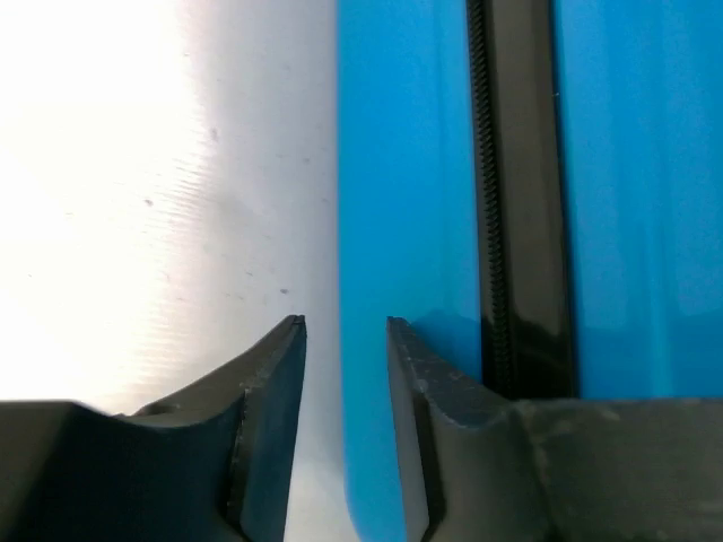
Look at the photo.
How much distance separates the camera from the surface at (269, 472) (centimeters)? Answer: 9.6 centimeters
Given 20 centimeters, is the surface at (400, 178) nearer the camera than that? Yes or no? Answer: Yes
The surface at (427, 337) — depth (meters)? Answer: 0.144 meters
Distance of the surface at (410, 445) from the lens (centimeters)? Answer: 9.4 centimeters
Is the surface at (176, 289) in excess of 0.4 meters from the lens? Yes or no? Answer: No
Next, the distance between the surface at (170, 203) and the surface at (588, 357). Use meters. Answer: 0.158 meters
